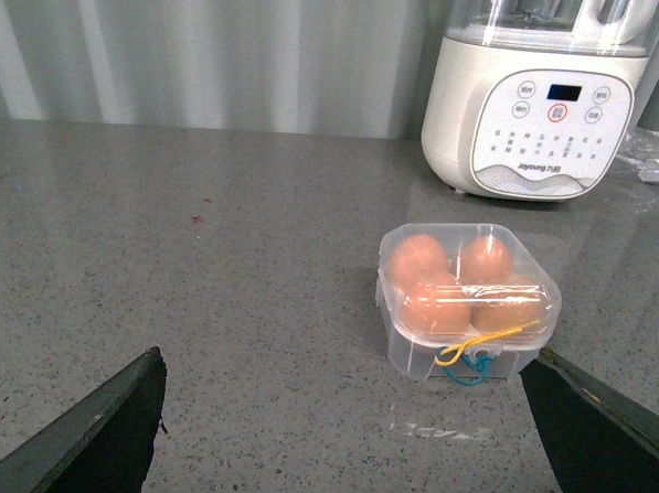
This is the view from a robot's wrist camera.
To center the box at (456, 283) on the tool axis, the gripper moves 7.8 centimeters right and 6.3 centimeters down.
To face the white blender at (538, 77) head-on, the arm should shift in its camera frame up.
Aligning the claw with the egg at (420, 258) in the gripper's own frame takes 6.7 centimeters right and 6.9 centimeters down.
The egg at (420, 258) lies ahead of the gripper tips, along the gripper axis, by 18.0 centimeters.
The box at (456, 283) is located 17.0 centimeters from the end effector's fingertips.
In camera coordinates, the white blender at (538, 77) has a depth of 42.2 centimeters.
